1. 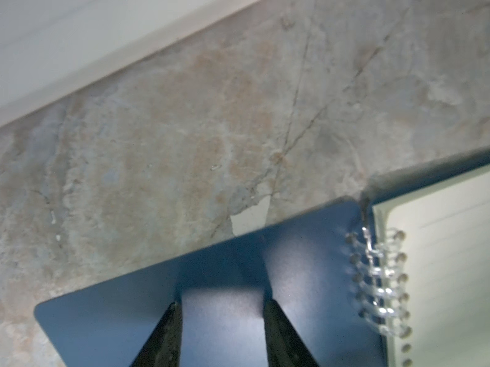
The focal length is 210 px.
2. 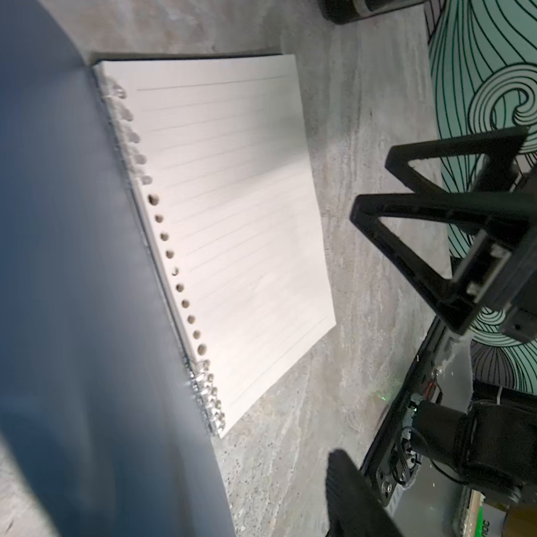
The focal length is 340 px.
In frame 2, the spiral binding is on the left.
